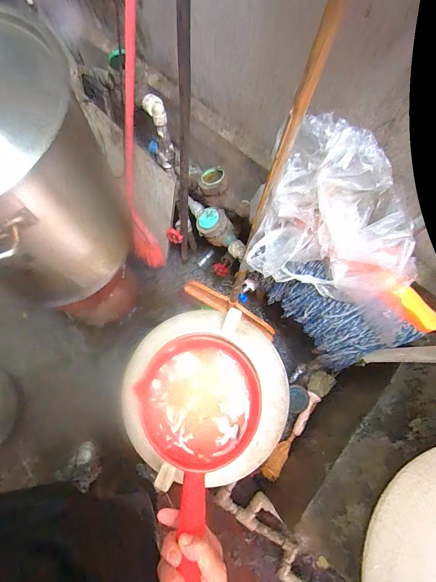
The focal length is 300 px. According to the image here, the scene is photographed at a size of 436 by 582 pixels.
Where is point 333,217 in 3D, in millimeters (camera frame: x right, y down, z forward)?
(199, -128, 524)

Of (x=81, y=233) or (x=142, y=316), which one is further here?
(x=142, y=316)

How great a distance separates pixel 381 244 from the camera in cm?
45.8

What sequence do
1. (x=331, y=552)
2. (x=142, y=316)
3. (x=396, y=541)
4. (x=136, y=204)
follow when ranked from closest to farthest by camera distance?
1. (x=396, y=541)
2. (x=331, y=552)
3. (x=136, y=204)
4. (x=142, y=316)

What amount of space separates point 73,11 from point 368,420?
122.0 cm

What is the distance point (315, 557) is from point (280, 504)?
11.7 cm

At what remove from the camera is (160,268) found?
1.121 m

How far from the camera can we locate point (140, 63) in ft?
2.212

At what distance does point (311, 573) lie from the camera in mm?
804

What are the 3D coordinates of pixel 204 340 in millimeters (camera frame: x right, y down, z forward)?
(-24, 87, 531)

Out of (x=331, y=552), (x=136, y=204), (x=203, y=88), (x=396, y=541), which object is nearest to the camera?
(x=396, y=541)

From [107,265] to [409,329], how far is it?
0.624 metres

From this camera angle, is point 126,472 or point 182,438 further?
point 126,472

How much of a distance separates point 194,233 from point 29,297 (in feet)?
1.892

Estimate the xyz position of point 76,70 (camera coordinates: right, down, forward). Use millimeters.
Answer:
(-386, -602, 827)

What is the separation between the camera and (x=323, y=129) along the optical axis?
456mm

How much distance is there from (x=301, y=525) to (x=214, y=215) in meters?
0.707

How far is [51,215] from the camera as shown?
463 millimetres

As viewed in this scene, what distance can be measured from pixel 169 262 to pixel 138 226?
168 mm

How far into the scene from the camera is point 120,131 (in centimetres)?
88.6

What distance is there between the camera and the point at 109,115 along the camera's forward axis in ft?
2.907

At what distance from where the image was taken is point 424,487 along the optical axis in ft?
1.582

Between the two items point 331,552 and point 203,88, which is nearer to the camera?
point 331,552
